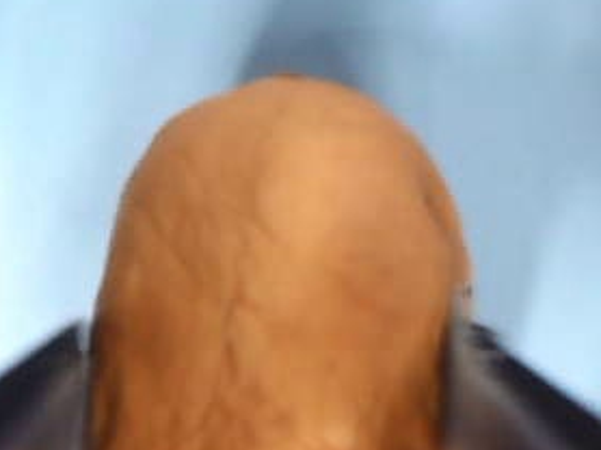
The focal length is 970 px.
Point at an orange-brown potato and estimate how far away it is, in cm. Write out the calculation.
Location: (286, 284)
Edges: (94, 368), (441, 399)
Size in the image = √((441 - 94)² + (399 - 368)²) = 348 px
True size ≈ 4.2 cm
Depth = focal length · true size / size in the image = 970 · 4.2 / 348 = 11.7 cm
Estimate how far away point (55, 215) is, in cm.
16.9
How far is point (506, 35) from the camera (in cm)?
16.1
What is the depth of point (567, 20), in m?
0.16
